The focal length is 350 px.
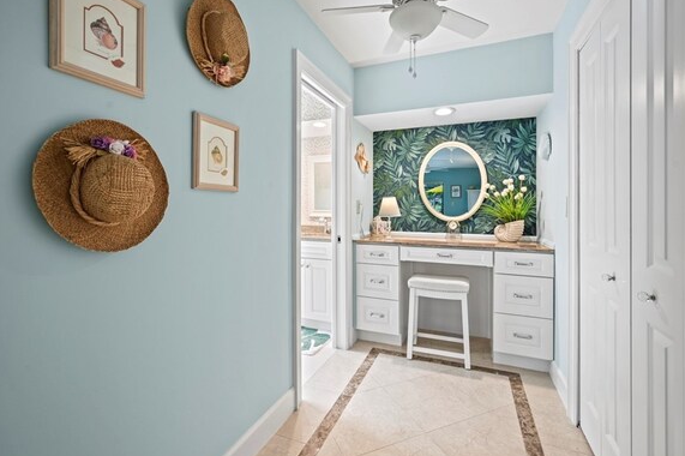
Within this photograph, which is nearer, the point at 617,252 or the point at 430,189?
the point at 617,252

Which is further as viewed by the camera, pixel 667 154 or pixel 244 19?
pixel 244 19

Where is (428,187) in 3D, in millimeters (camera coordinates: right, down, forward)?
(865, -405, 3498)

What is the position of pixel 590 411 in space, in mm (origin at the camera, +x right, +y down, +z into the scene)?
(1258, 929, 1779)

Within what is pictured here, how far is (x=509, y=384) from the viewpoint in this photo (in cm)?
246

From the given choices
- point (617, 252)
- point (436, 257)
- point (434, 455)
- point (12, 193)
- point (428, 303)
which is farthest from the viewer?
point (428, 303)

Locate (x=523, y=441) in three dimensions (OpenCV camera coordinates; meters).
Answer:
(0.96, 1.13, 1.86)

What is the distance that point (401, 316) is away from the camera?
122 inches

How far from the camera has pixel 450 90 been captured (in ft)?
9.34

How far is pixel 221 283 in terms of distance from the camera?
1531 millimetres

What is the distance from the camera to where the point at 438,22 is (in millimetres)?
1675

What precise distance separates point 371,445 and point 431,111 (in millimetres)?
2502

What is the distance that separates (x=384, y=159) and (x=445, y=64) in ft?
3.56

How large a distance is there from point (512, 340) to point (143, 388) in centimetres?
250

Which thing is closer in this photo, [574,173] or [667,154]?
[667,154]

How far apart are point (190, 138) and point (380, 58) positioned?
2.17 meters

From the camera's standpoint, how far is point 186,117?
1.33m

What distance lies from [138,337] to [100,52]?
90cm

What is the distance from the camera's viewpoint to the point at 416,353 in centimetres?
292

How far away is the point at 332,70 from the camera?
2.70 metres

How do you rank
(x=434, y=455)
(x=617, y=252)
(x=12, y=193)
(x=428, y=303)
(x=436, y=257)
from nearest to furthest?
(x=12, y=193), (x=617, y=252), (x=434, y=455), (x=436, y=257), (x=428, y=303)

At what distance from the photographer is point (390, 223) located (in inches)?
143

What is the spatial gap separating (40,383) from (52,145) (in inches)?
24.1
